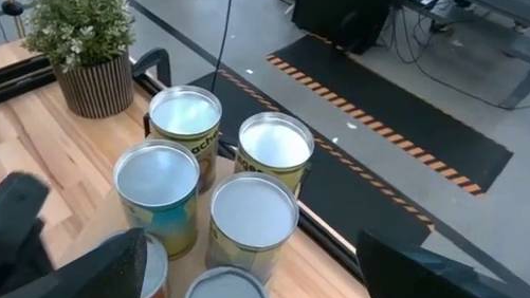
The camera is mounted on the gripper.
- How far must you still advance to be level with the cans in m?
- 0.139 meters
